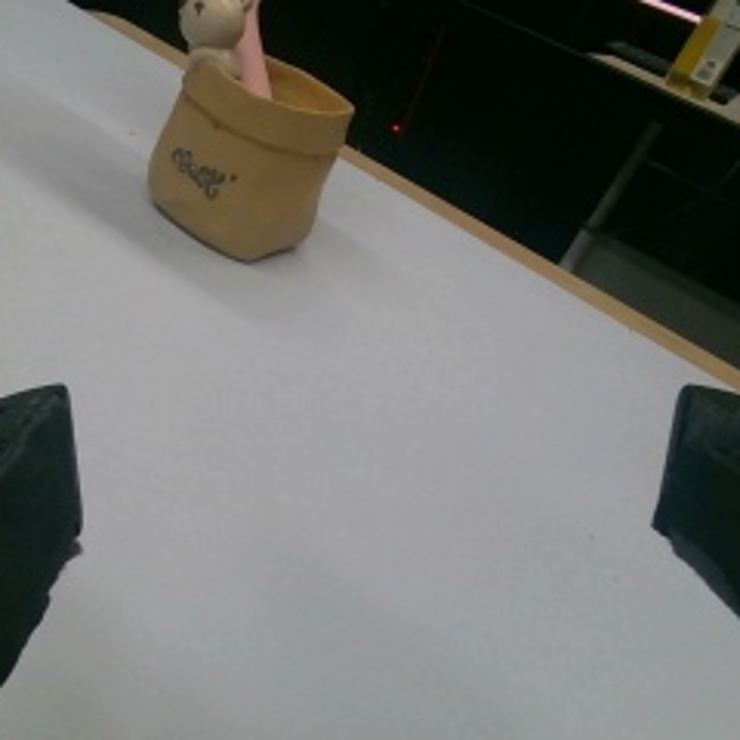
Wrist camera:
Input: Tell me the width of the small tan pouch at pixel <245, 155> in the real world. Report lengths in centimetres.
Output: 7.6
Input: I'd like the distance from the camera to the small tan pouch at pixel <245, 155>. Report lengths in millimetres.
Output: 292
